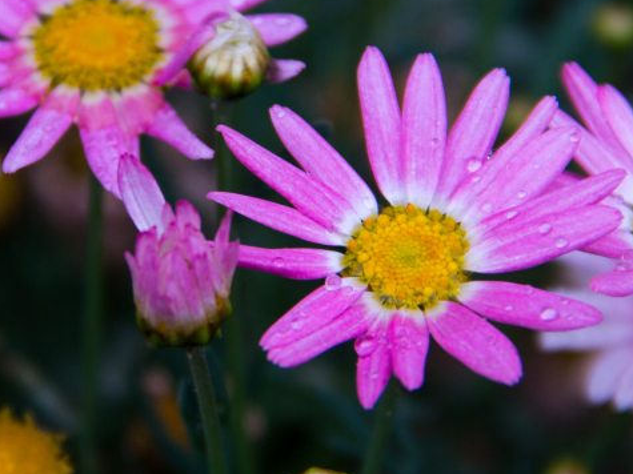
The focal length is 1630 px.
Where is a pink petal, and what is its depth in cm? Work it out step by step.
Location: (381, 125)
Edges: (369, 47), (393, 204)
Apparent size = √((393 − 369)² + (204 − 47)²) = 159 px
Real size ≈ 1.6 cm
Distance from the camera = focal length × real size ÷ apparent size = 1630 × 1.6 ÷ 159 = 16.4 cm
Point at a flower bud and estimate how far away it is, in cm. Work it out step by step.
Location: (176, 264)
Edges: (133, 156), (200, 344)
Apparent size = √((200 − 133)² + (344 − 156)²) = 200 px
Real size ≈ 1.8 cm
Distance from the camera = focal length × real size ÷ apparent size = 1630 × 1.8 ÷ 200 = 14.7 cm
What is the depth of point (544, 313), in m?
0.154
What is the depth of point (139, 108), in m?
0.175
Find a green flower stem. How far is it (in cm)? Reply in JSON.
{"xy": [91, 342], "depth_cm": 18.7}
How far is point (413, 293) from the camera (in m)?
0.163
